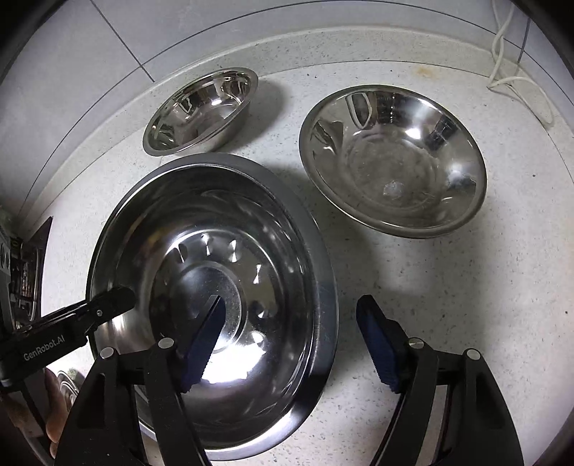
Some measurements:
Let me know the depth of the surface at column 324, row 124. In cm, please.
13.7
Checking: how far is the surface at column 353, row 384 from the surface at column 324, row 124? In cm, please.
16.8
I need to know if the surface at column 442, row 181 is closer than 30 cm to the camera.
Yes.
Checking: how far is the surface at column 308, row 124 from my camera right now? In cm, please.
13.3
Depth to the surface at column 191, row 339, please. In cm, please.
7.5
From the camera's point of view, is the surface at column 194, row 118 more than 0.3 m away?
No.
